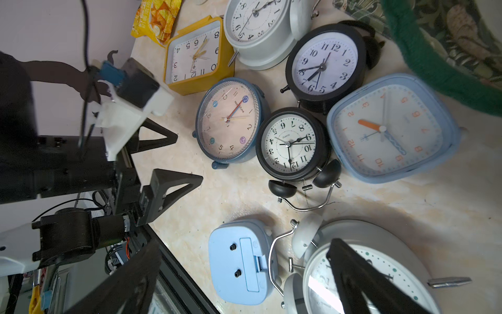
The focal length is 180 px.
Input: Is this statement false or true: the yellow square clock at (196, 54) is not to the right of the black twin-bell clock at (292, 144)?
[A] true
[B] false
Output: A
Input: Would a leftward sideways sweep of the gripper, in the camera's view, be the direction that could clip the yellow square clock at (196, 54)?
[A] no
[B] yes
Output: B
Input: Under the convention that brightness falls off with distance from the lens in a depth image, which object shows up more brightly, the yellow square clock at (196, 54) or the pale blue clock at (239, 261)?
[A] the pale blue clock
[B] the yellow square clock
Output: A
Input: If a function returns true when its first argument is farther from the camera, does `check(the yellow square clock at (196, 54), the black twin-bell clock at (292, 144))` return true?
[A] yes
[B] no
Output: A
